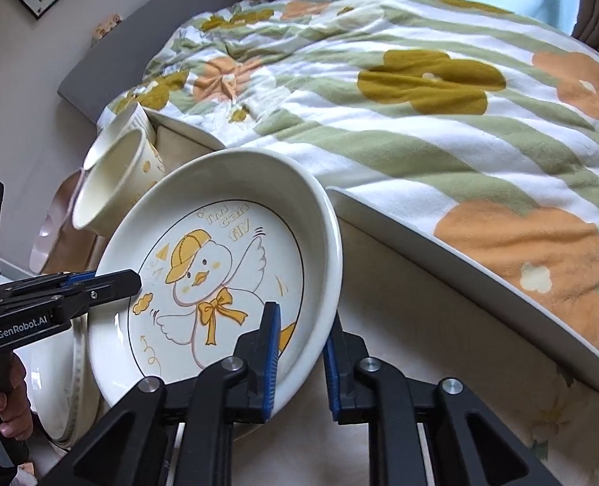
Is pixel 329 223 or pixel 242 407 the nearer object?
pixel 242 407

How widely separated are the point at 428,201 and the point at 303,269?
245 millimetres

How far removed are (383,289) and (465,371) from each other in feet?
0.182

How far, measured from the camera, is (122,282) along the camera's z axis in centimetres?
15.0

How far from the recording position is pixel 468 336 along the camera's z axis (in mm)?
96

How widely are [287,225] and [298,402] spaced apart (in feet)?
0.301

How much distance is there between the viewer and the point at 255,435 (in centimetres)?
11.6

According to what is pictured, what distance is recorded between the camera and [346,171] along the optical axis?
1.190 ft

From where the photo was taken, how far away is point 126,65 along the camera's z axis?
764 mm

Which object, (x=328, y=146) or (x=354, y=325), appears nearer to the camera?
(x=354, y=325)

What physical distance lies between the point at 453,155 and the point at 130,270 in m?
0.382

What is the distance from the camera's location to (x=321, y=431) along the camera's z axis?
0.106 metres

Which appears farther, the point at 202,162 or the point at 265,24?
the point at 265,24

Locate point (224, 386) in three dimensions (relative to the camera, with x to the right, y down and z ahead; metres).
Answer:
(-0.022, 0.041, 0.068)

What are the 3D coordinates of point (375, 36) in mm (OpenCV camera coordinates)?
(190, -515, 516)

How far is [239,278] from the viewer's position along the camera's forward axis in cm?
14.4

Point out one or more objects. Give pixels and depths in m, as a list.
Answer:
- floral quilt (430, 96): 0.376 m

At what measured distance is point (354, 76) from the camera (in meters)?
0.466
